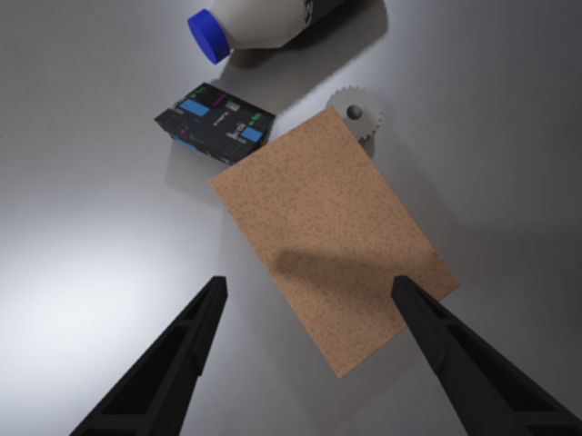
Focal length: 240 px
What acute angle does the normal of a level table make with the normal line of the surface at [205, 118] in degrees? 29 degrees
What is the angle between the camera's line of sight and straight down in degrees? 7 degrees
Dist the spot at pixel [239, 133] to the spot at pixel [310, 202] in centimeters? 8.0 centimeters
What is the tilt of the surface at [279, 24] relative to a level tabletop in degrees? 77 degrees
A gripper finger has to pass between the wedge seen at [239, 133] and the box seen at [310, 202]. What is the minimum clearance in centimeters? 0.6 centimeters
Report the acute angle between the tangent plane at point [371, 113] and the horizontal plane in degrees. 0 degrees
